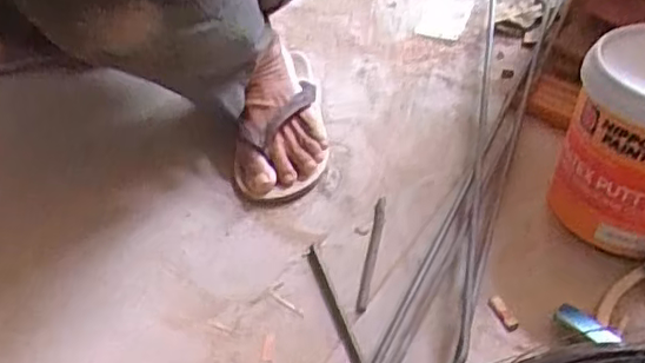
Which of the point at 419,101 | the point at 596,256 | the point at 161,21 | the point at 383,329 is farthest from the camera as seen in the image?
the point at 419,101

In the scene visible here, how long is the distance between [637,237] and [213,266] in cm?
38.7

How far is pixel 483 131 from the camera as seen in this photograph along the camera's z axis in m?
0.807

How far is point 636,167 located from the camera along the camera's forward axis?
0.642m

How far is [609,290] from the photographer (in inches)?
26.54

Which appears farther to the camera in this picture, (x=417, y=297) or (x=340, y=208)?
(x=340, y=208)

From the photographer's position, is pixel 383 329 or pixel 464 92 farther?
pixel 464 92

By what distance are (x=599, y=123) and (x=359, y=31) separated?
379 millimetres

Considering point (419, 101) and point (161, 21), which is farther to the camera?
point (419, 101)

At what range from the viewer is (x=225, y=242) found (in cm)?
69.3

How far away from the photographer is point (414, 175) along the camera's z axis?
777 millimetres

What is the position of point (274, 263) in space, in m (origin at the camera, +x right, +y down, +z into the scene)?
(-0.044, 0.076, 0.670)

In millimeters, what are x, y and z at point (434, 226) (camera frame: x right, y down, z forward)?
(110, 45, 719)

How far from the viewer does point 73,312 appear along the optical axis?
634 millimetres

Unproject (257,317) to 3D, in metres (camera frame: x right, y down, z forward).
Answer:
(-0.057, 0.119, 0.629)

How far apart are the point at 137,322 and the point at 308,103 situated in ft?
0.960

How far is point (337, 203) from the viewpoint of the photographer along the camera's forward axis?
0.737 meters

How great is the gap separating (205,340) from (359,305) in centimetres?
13.9

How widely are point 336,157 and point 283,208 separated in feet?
0.302

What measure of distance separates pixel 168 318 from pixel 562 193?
387 millimetres

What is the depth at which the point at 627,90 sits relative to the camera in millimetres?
628

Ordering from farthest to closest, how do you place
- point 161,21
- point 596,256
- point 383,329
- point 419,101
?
point 419,101 > point 596,256 > point 383,329 > point 161,21

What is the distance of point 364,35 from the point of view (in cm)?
93.6
